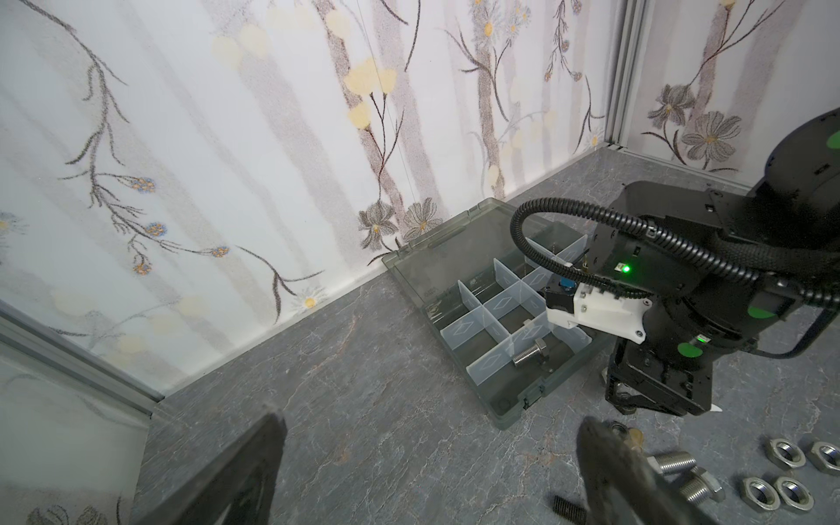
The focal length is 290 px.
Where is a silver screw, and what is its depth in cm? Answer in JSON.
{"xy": [538, 348], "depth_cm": 40.1}
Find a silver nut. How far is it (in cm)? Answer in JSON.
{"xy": [771, 504], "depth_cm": 26.9}
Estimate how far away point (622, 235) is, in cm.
19.3
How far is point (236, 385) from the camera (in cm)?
49.5
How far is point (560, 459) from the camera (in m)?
0.33
